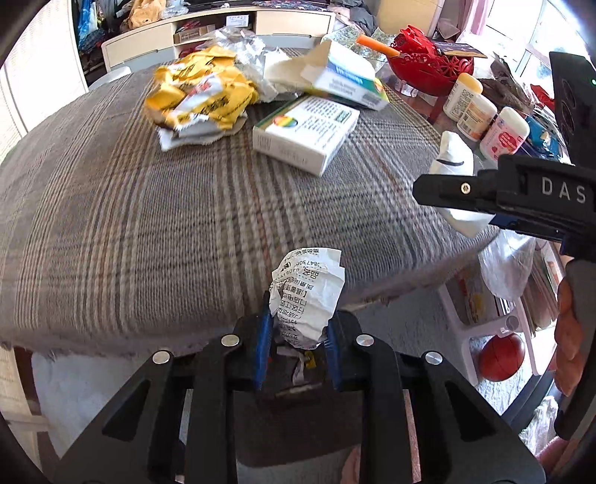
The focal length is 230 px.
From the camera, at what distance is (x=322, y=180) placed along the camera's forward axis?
0.579ft

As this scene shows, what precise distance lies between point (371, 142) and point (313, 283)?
0.583 ft

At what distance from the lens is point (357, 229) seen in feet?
0.52

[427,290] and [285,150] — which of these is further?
[427,290]

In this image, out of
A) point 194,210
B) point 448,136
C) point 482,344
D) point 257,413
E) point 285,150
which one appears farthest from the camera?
point 482,344

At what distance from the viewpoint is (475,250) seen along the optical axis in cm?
18.5

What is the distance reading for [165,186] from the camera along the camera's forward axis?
6.17 inches

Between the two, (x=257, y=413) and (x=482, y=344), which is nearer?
(x=257, y=413)

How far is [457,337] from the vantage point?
0.50 m

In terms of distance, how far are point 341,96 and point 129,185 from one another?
223 millimetres

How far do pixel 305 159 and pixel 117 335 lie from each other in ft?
0.62

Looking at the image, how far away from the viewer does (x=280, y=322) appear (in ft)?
0.33

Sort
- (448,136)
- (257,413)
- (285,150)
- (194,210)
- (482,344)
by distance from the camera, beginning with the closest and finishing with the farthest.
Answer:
(448,136), (194,210), (285,150), (257,413), (482,344)

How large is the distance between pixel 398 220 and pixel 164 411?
7.15 inches

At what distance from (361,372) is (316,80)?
0.21m

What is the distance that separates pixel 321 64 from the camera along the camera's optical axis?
0.512ft

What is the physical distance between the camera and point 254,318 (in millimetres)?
92

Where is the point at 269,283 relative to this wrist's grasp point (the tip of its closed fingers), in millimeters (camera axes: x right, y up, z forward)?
(-17, 10, 0)

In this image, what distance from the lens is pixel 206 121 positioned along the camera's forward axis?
0.16m

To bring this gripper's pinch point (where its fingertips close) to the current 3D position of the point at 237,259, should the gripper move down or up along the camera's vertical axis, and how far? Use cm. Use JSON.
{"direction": "up", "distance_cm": 2.3}

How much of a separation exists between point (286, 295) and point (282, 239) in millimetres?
51

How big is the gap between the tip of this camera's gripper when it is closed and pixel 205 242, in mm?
68

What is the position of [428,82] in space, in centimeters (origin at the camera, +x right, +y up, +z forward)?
(25.7, 31.4, 31.9)

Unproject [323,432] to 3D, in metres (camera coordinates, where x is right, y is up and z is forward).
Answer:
(0.053, -0.415, 0.362)

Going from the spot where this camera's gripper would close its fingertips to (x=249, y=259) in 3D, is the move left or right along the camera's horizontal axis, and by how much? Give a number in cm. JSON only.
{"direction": "left", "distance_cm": 3.0}

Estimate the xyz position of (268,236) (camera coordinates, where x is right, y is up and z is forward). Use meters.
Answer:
(-0.020, 0.002, 0.146)

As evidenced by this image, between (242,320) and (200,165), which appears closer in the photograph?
(242,320)
